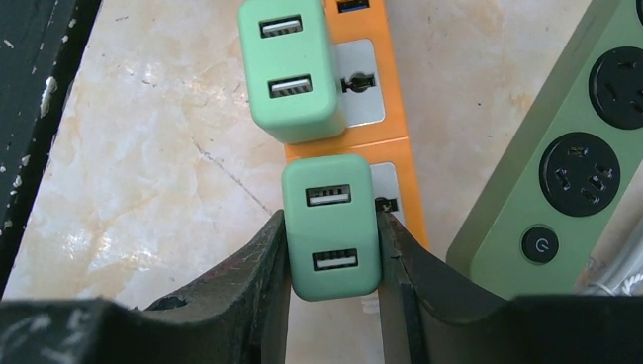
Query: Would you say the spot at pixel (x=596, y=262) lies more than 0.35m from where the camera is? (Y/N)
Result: N.
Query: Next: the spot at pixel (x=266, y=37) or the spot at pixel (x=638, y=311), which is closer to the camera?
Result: spot at pixel (x=638, y=311)
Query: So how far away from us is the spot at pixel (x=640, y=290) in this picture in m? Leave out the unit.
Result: 0.179
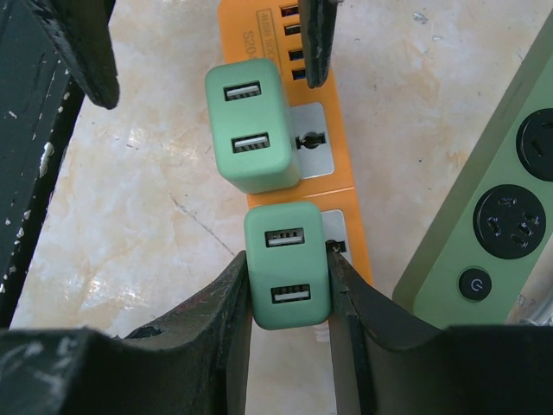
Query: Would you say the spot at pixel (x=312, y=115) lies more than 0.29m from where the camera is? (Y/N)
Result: N.
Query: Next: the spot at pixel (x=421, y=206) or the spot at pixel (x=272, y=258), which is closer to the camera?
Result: spot at pixel (x=272, y=258)
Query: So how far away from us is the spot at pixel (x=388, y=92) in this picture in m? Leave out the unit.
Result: 0.206
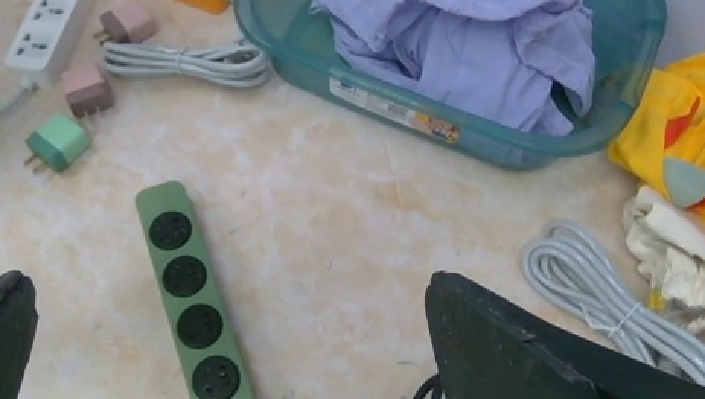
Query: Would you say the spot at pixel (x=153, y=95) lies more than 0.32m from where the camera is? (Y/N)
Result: Y.
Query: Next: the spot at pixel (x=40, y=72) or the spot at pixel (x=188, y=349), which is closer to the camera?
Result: spot at pixel (x=188, y=349)
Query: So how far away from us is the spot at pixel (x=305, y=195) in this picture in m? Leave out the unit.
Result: 0.604
